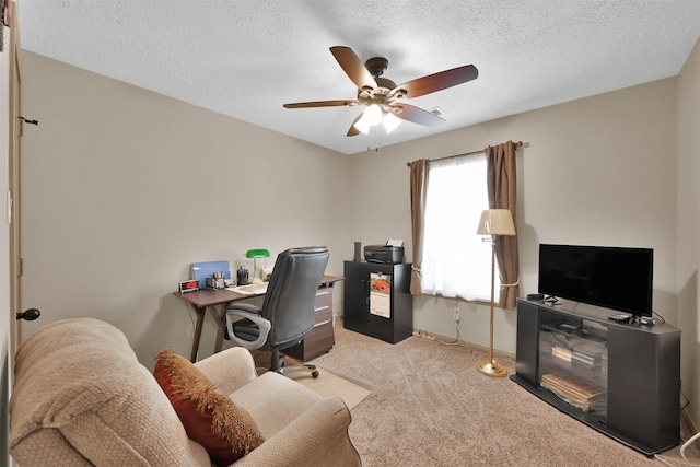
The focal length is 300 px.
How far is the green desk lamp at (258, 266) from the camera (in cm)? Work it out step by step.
Edge pixels: (258, 248), (258, 281)
Physical size: about 34.8 cm
Size in pixels = 281 - 248 = 33 px
Depth = focal length * physical size / size in pixels = 300 * 34.8 / 33 = 316.4 cm
